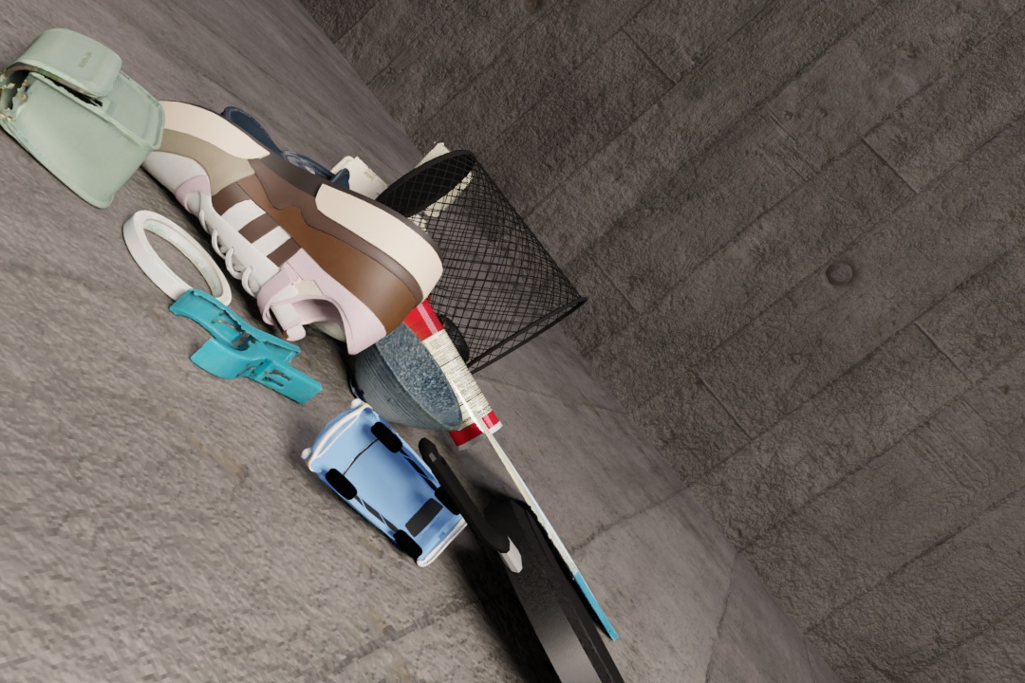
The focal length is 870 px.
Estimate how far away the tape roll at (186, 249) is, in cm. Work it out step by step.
Edges: (135, 212), (229, 305)
True size across the line of sight ≈ 9.7 cm
Size in the image = √((229 − 135)² + (305 − 212)²) = 132 px
Depth = focal length × true size ÷ size in the image = 870 × 9.7 ÷ 132 = 63.9 cm
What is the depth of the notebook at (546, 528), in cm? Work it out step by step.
Edges: (479, 418), (617, 636)
True size across the line of sight ≈ 25.4 cm
Size in the image = √((617 − 479)² + (636 − 418)²) = 258 px
Depth = focal length × true size ÷ size in the image = 870 × 25.4 ÷ 258 = 85.7 cm
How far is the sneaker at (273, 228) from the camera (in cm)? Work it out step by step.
Edges: (145, 158), (417, 306)
True size across the line of sight ≈ 25.0 cm
Size in the image = √((417 − 145)² + (306 − 158)²) = 310 px
Depth = focal length × true size ÷ size in the image = 870 × 25.0 ÷ 310 = 70.2 cm
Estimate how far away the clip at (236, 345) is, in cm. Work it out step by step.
Edges: (169, 306), (316, 394)
True size across the line of sight ≈ 12.4 cm
Size in the image = √((316 − 169)² + (394 − 306)²) = 171 px
Depth = focal length × true size ÷ size in the image = 870 × 12.4 ÷ 171 = 63.1 cm
